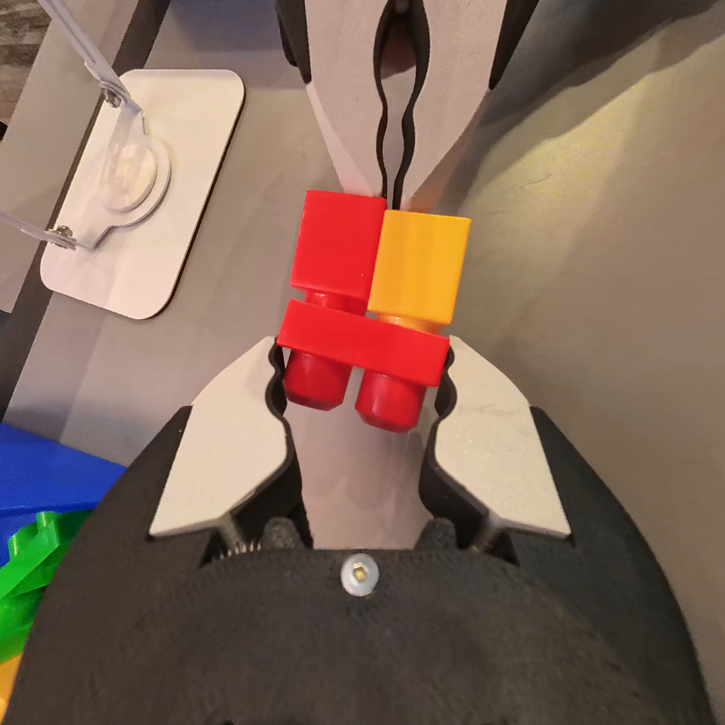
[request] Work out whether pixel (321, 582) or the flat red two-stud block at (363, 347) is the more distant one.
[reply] flat red two-stud block at (363, 347)
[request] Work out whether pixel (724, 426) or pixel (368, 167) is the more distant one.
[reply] pixel (724, 426)
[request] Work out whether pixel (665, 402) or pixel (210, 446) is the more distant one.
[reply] pixel (665, 402)
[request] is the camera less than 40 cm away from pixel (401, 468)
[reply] Yes
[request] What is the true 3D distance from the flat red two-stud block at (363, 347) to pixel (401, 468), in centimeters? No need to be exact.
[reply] 10
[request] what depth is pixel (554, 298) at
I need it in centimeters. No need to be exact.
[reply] 17
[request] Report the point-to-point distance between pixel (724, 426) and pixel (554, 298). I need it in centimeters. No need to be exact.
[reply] 10
